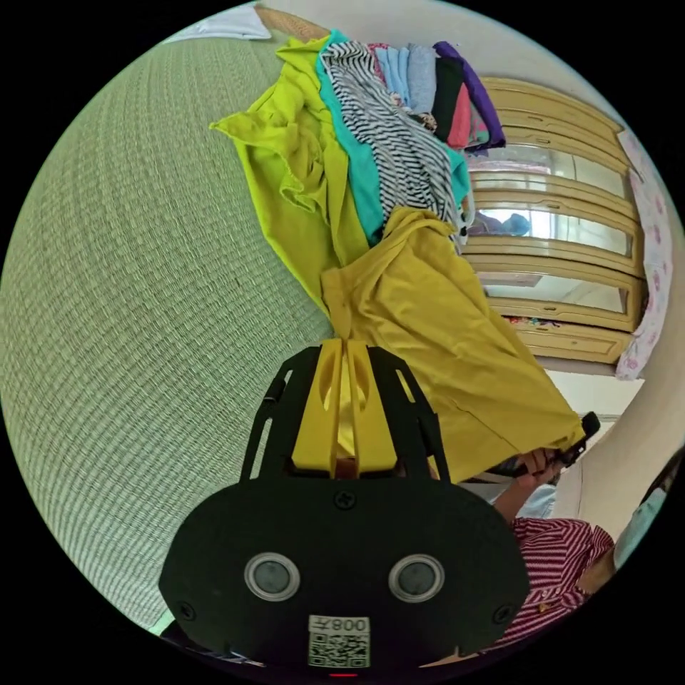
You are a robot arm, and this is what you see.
I want the one farther from the camera, the spot at 454,196 or the spot at 407,447. -> the spot at 454,196
The spot at 434,512 is it farther from camera than the spot at 178,364? -> no
Looking at this photo, what's the depth of the spot at 526,327 in centimeters? -> about 93.8 centimeters
camera to the spot at 200,213 distance pls
Answer in centimeters. -> about 11.1 centimeters
How far away from the viewer does the spot at 210,326 sit in centimeters? -> about 13.6 centimeters
